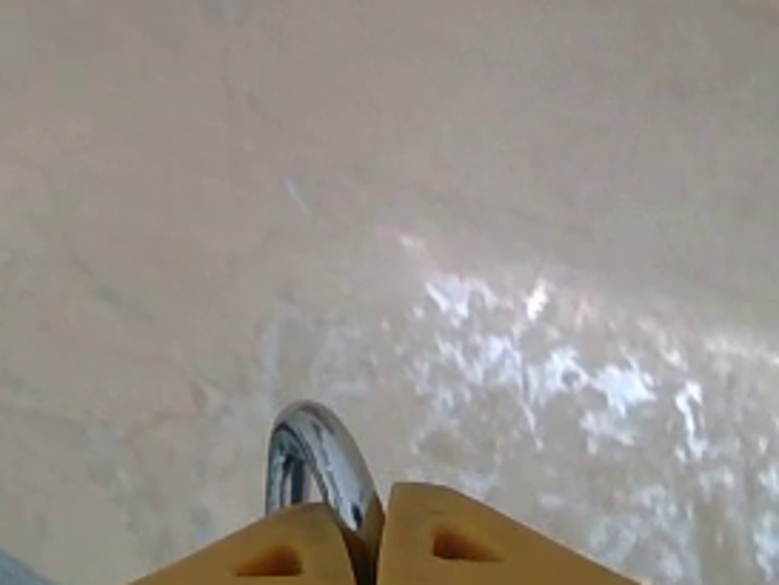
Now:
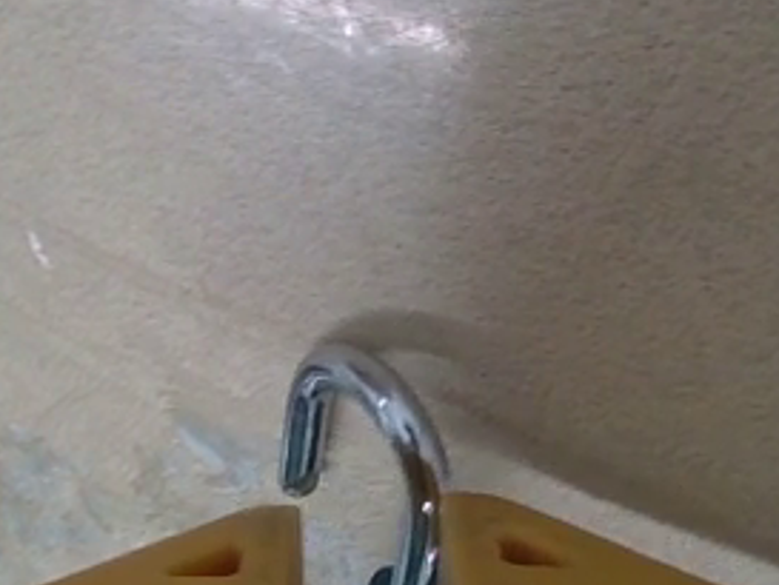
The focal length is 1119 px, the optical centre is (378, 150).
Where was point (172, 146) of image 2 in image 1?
[439, 108]
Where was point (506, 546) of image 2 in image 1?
on the gripper
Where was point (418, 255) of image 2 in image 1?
[552, 147]
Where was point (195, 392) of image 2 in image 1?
[435, 255]
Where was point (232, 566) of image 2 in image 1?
on the gripper
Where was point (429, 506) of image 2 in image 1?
on the gripper
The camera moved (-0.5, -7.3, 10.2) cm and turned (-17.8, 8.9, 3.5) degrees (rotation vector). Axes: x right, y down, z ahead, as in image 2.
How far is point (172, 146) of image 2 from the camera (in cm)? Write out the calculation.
Match in image 1: (439, 108)
Lens distortion: small
With the camera's turn undone = (439, 108) rotated by (17.8, -8.9, -3.5) degrees = (248, -256)
Shift in y = -256 - 146 = -402 px
Pixels from centre = -256 - 150 = -406 px
Depth = (focal length · move down - pixels from centre · move ahead) / shift = (1119 · (-7.3) - (-406) · 10.2) / (-402) = (-8168.7 - (-4141.2)) / (-402) = -4027.5 / (-402) = 10.0 cm
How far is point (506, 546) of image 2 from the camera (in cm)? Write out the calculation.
Match in image 1: it moves with the camera, so can't triangulate
Estimated depth ≈ 8.3 cm
